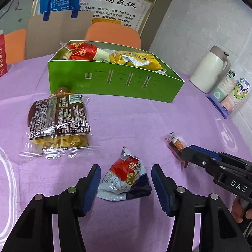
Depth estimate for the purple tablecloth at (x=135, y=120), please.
Somewhere near 20.5 cm.
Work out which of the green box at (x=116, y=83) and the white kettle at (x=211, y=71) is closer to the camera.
It's the green box.
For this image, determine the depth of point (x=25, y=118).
Close to 14.2 cm.
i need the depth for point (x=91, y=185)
The camera is 8.1 cm from point (x=91, y=185).
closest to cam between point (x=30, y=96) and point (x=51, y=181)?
Point (x=51, y=181).
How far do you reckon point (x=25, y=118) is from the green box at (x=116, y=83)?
Somewhere around 17.2 cm.
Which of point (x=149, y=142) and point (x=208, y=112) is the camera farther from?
Point (x=208, y=112), I'd say.
